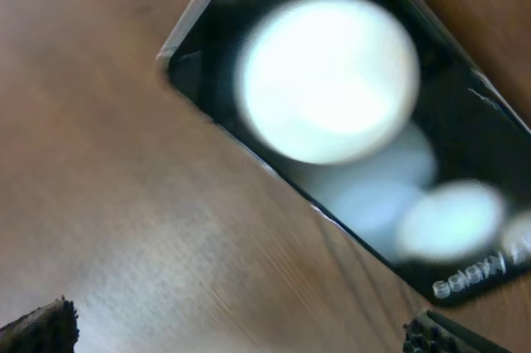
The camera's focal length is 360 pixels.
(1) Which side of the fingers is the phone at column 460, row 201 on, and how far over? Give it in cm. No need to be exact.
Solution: Estimate: 8 cm right.
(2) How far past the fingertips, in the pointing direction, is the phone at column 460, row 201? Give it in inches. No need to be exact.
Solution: Still 2 in.
